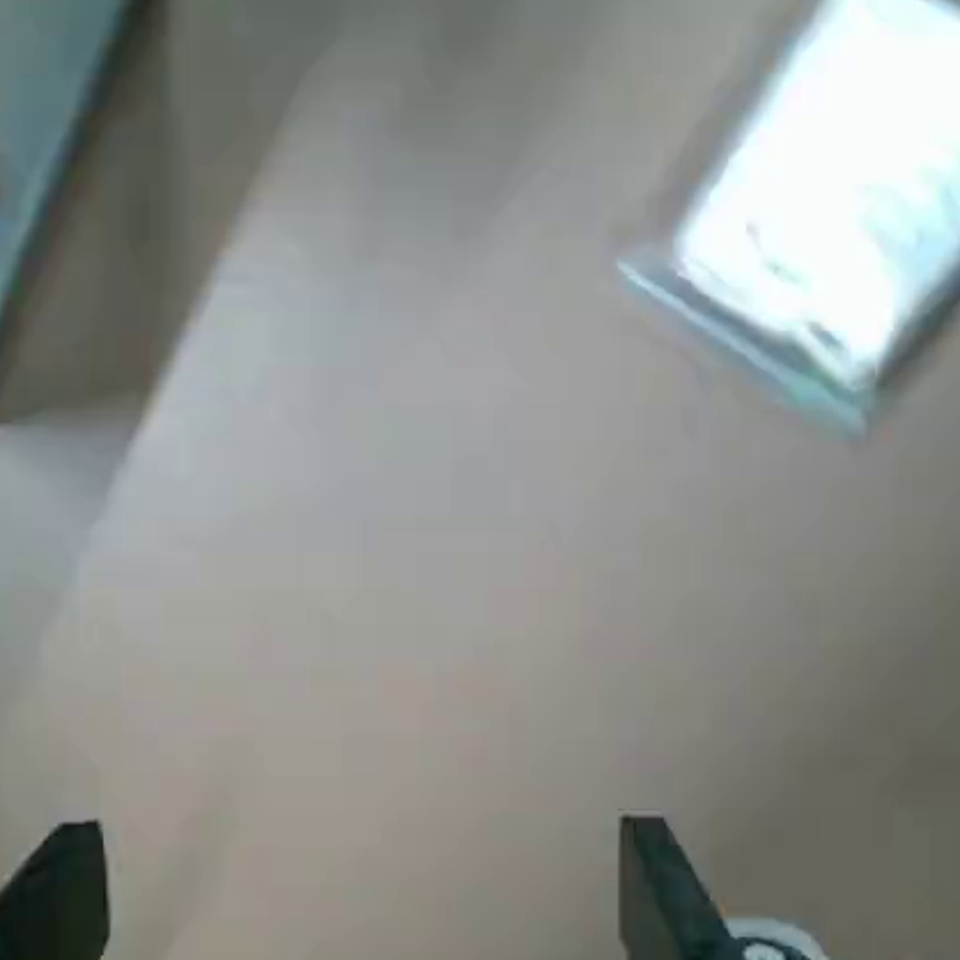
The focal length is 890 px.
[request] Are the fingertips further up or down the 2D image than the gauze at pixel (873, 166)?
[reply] down
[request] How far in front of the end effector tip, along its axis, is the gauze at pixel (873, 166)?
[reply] approx. 13 cm
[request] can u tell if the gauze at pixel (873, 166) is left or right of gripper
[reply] right
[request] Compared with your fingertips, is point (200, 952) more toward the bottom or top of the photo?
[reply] bottom
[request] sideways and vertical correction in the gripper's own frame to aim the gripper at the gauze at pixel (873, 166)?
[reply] 15 cm to the right, then 15 cm up
